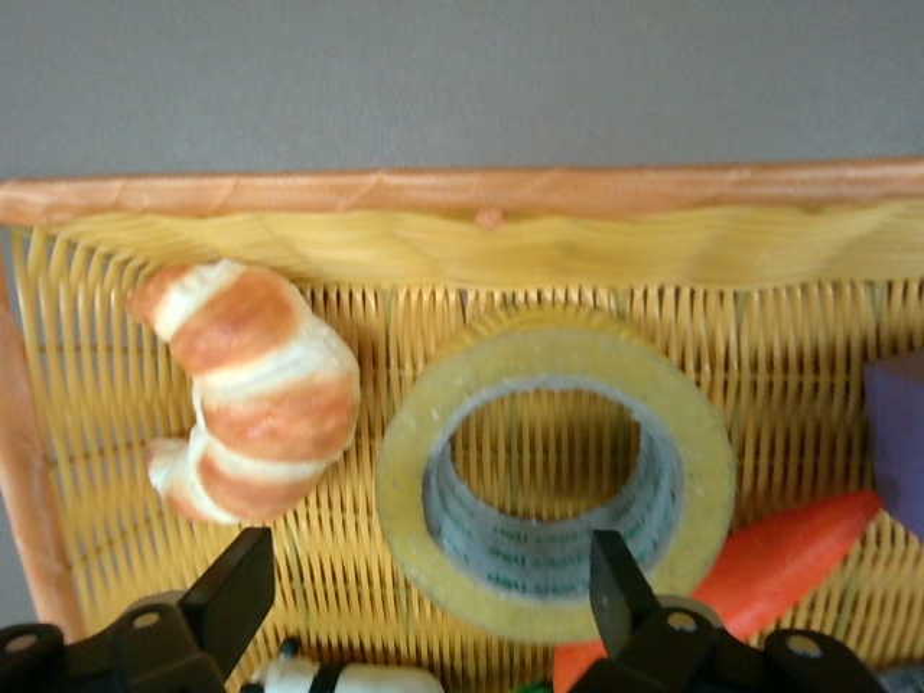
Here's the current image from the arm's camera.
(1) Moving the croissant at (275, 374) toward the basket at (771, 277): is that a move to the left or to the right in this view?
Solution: Right.
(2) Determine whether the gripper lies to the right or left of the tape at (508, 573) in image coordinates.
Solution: Left.
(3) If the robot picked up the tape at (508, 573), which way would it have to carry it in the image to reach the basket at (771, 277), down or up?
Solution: Up.
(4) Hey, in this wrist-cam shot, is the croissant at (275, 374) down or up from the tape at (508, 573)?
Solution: Up.
